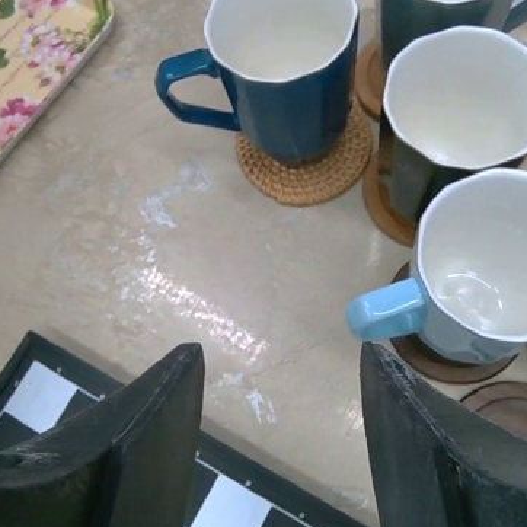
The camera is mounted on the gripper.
Suppose the dark blue cup located at 281,22 leans over sideways onto the light blue cup located at 482,255. Which side of the dark blue cup located at 281,22 should be propped, right or left, camera's view? Right
Suppose the light blue cup located at 482,255 is moved to where the dark blue cup located at 281,22 now sits. Which way does it go in the image, left or right? Left
